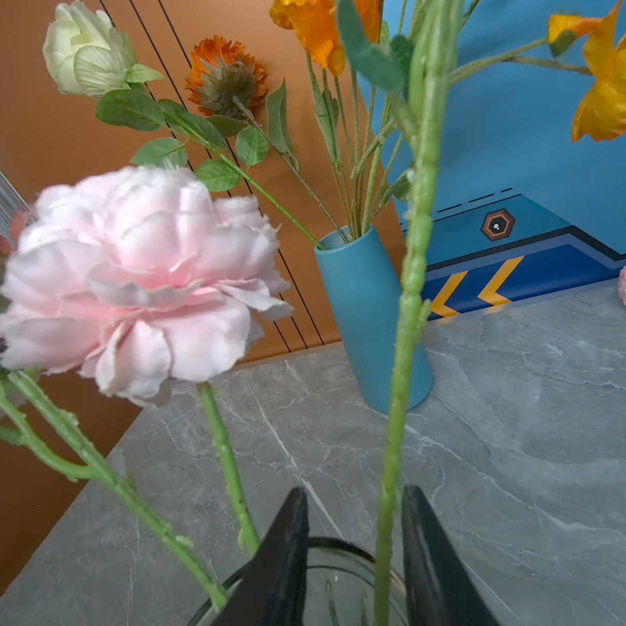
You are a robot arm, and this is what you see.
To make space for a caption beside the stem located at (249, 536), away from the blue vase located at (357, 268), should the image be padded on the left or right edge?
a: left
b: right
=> a
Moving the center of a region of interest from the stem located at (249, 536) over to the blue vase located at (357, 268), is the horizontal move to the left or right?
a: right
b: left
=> a
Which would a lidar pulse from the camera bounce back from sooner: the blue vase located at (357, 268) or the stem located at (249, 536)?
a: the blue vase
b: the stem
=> b
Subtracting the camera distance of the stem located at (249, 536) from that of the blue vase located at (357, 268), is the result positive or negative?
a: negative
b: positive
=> b
